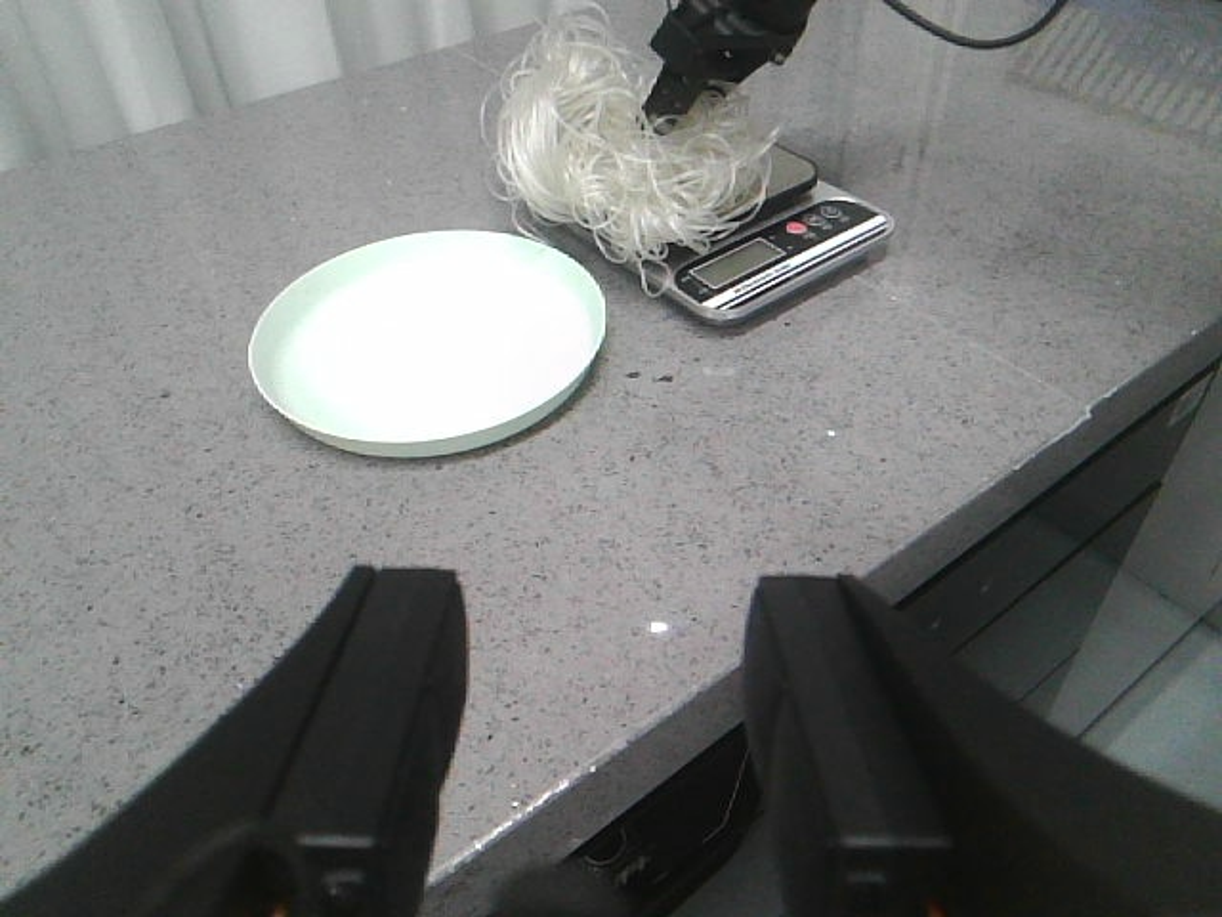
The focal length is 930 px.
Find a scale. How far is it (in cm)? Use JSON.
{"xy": [812, 228], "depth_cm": 54.2}
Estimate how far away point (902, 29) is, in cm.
83.0
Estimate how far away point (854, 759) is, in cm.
8.5
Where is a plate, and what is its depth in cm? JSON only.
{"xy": [417, 344], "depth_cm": 49.9}
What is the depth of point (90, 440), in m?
0.460
